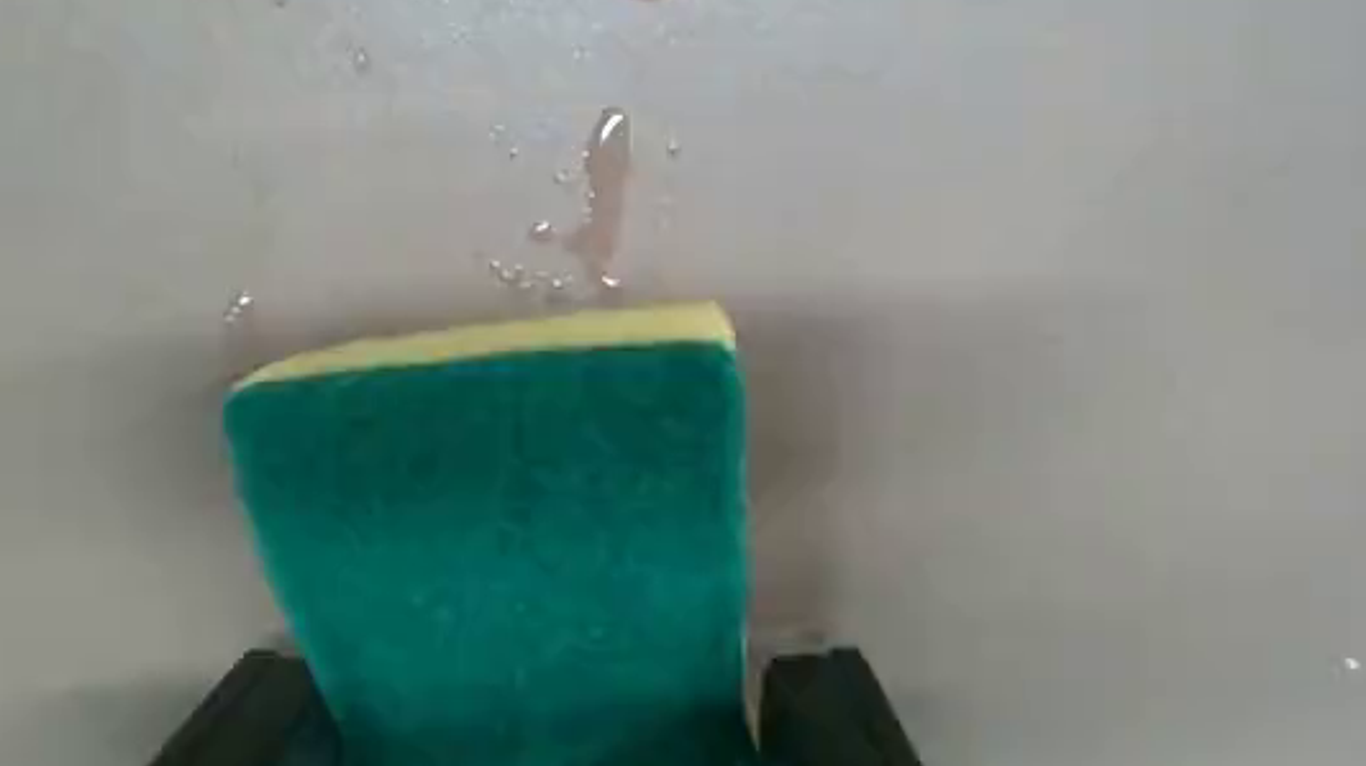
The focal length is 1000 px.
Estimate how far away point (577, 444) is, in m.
0.127
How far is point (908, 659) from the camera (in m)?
0.167
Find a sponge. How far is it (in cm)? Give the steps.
Pixel: (495, 511)
Endpoints: (316, 676), (742, 633)
Apparent size = √((742 − 316)² + (676 − 633)²) = 428 px
Physical size ≈ 5.8 cm
Depth = focal length × physical size ÷ apparent size = 1000 × 5.8 ÷ 428 = 13.6 cm
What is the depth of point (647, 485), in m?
0.129
